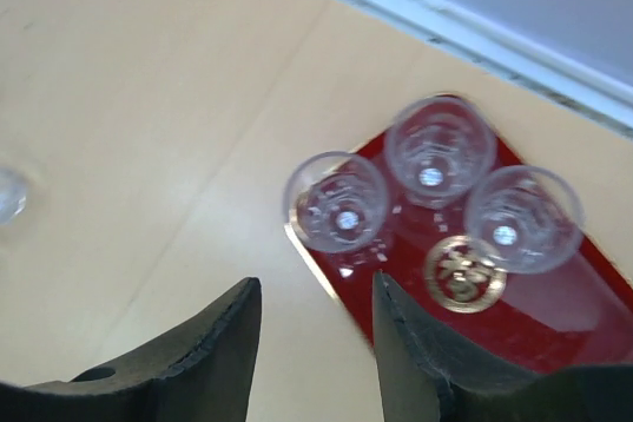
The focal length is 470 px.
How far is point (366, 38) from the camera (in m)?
0.384
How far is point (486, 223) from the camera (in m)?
0.334
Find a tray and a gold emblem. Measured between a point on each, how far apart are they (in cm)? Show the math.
Tray: at (578, 314), depth ≈ 31.6 cm
Gold emblem: at (465, 282), depth ≈ 33.2 cm
Gap across the image ≈ 7.6 cm
Depth gap = 33.2 − 31.6 = 1.6 cm
Straight-line distance = √(gap across the image² + depth gap²) = √(7.6² + 1.6²) = 7.8 cm
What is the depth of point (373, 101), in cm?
37.2
